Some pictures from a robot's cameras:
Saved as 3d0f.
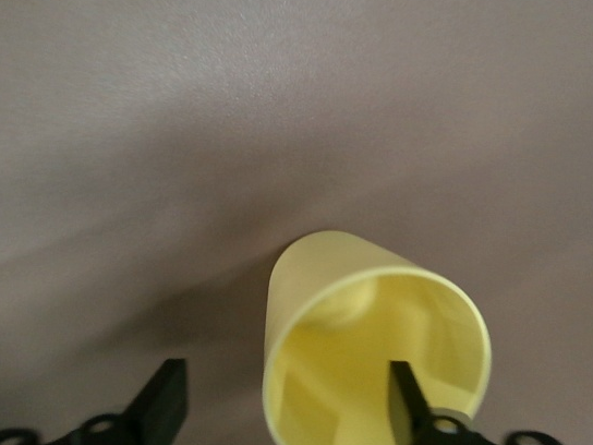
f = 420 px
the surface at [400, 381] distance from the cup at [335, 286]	4 centimetres
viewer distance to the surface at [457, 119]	19 centimetres
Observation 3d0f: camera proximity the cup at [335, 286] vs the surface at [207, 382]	the cup at [335, 286]
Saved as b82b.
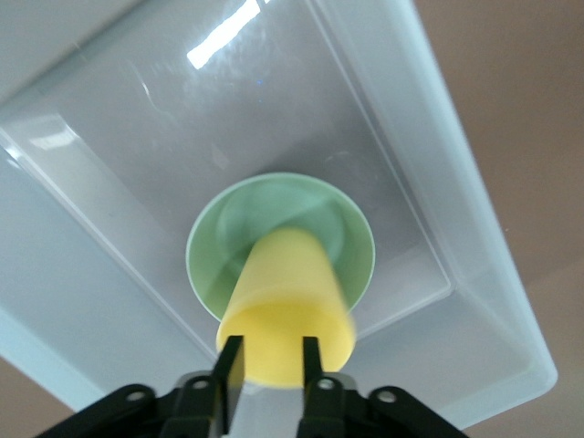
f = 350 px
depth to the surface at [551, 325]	32 centimetres
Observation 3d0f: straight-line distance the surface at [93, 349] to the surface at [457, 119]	20 centimetres
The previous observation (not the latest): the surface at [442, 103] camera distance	19 centimetres
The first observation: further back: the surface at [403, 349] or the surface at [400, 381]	the surface at [403, 349]
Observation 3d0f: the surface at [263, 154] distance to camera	18 centimetres
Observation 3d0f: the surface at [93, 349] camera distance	19 centimetres
